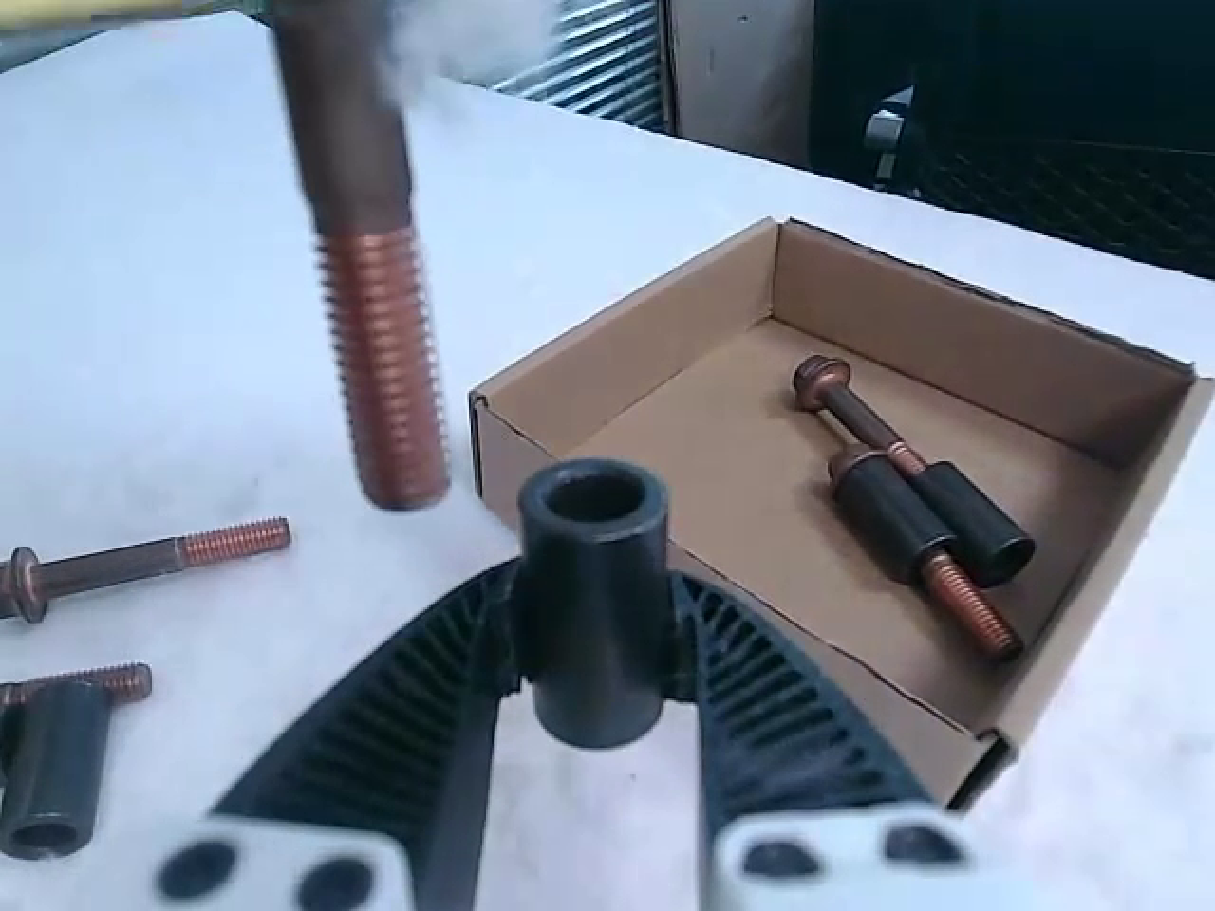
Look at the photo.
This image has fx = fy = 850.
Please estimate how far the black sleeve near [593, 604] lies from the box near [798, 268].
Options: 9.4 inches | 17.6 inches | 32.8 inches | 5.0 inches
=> 9.4 inches
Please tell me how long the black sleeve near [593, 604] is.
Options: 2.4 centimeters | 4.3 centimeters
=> 4.3 centimeters
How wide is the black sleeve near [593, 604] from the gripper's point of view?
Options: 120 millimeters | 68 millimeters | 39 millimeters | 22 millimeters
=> 22 millimeters
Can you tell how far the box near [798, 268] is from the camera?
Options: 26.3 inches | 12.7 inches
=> 12.7 inches
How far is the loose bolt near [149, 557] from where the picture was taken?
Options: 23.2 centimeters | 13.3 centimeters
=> 23.2 centimeters
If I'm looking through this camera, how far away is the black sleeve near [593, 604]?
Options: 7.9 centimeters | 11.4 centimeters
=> 11.4 centimeters
